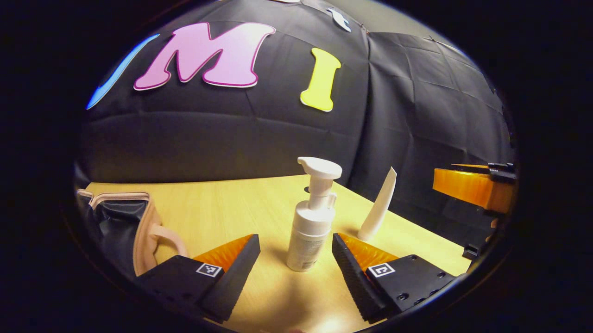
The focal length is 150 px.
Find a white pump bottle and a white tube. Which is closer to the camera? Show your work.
White pump bottle: pixel (312, 222), depth ≈ 13.4 cm
White tube: pixel (380, 208), depth ≈ 23.3 cm
Comparison: 13.4 < 23.3
Closer: white pump bottle
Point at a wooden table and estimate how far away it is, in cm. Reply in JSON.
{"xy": [241, 203], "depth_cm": 34.9}
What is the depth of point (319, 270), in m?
0.183
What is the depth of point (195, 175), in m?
0.388
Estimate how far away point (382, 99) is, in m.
0.613
